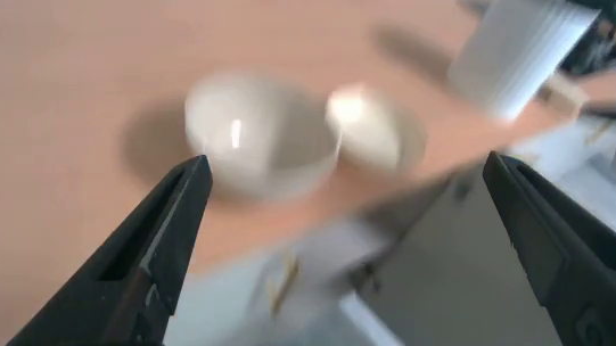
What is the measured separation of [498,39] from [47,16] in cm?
61.6

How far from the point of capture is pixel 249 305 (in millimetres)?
516

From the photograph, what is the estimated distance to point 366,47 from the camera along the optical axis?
0.676 metres

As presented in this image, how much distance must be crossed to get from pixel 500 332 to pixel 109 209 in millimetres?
747

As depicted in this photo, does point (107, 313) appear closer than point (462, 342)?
Yes

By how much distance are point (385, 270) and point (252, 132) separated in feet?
2.097

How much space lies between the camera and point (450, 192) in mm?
700

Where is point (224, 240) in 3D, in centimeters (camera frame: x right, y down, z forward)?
(-6.9, 5.7, 31.3)

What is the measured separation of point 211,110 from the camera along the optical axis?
35.4 cm

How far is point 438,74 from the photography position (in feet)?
2.234

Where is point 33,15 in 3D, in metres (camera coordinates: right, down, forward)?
(-0.331, -0.191, 0.462)

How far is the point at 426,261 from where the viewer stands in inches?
31.51

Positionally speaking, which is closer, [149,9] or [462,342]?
[149,9]

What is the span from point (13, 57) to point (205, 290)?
0.318 metres

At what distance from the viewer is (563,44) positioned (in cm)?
53.4

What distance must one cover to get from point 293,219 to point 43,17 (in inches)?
15.90

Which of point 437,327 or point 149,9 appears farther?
point 437,327

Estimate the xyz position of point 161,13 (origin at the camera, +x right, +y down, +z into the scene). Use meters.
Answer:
(-0.214, -0.234, 0.553)

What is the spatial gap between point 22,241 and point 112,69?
23.4 cm

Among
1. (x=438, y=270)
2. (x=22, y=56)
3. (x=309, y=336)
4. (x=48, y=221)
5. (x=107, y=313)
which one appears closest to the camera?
(x=107, y=313)

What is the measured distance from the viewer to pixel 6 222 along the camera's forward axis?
0.274m

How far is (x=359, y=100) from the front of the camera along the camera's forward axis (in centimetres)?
49.9

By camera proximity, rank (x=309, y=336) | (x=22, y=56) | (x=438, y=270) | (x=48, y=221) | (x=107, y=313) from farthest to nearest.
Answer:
(x=309, y=336)
(x=438, y=270)
(x=22, y=56)
(x=48, y=221)
(x=107, y=313)
